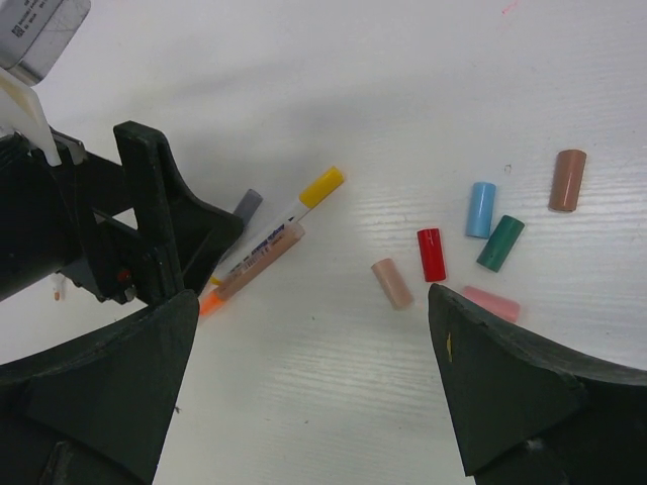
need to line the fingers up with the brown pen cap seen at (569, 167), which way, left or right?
right
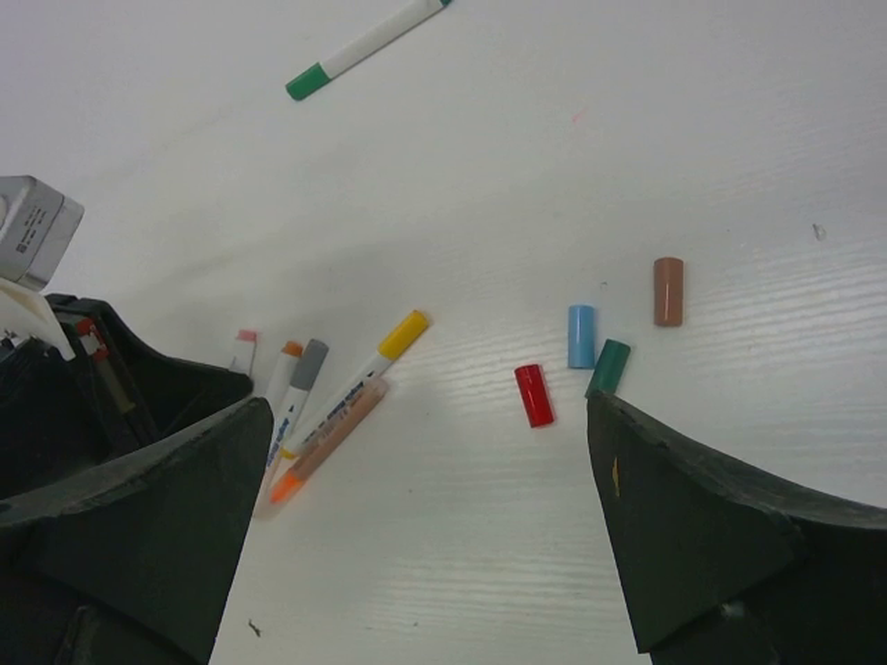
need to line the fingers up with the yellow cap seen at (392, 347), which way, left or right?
left
